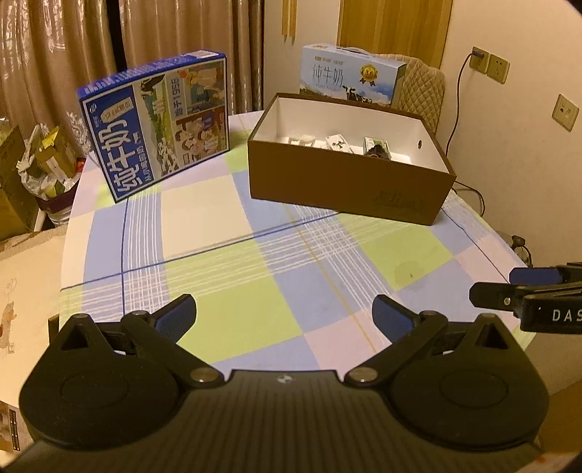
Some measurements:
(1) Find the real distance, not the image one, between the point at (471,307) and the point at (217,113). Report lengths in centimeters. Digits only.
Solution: 58.3
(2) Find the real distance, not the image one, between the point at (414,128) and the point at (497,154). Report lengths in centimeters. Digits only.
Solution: 51.2
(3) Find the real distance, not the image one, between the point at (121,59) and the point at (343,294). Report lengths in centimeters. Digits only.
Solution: 159.8
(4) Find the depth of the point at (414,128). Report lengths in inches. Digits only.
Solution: 21.9
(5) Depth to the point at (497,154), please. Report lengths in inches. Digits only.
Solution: 29.2
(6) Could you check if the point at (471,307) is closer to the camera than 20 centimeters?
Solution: No.
